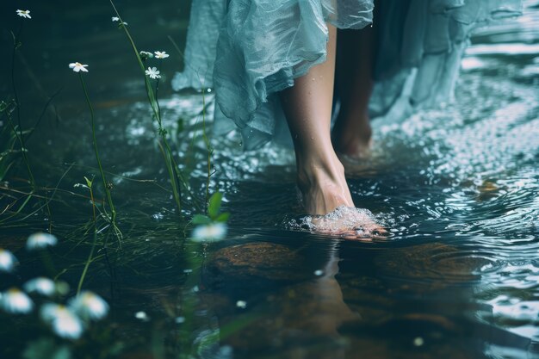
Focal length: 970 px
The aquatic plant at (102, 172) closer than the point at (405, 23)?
Yes
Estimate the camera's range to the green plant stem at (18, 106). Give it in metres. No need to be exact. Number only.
1.45
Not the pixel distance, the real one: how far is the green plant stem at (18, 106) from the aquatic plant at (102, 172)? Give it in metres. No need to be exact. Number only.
0.18
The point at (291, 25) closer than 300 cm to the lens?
Yes
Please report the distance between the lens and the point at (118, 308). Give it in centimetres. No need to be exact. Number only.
124
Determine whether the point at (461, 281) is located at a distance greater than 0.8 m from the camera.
Yes
